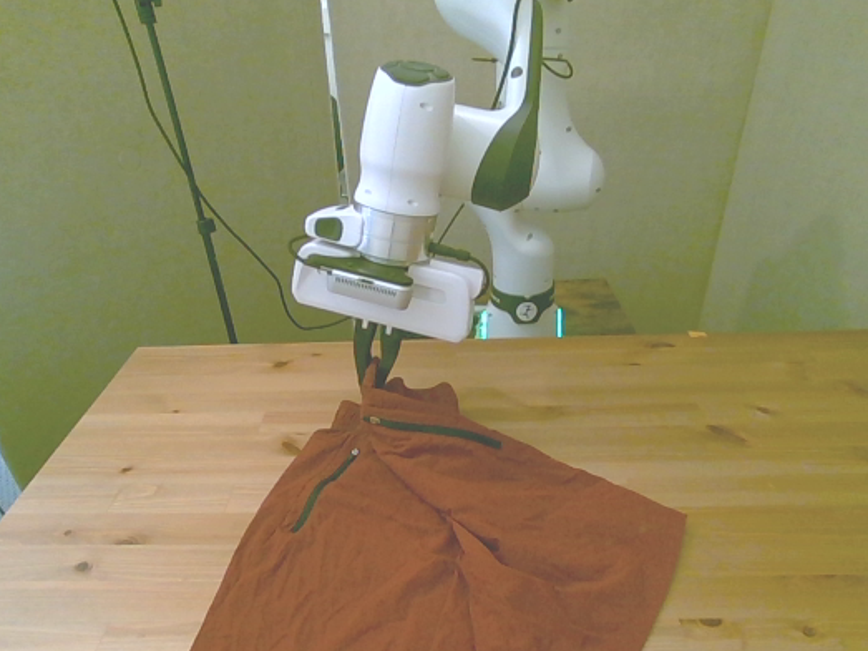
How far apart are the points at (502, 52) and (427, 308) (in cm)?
31.9
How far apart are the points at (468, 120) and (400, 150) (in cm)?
11.3
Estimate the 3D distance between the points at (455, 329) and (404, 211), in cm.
13.4
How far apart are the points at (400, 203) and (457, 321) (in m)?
0.135
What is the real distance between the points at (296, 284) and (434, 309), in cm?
15.5
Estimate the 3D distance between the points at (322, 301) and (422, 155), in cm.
19.6
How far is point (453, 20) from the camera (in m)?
0.766
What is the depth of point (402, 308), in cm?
69.2
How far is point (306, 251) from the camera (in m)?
0.686
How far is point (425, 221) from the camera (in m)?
0.645
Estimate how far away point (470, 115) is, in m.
0.673
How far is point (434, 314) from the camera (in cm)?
68.6
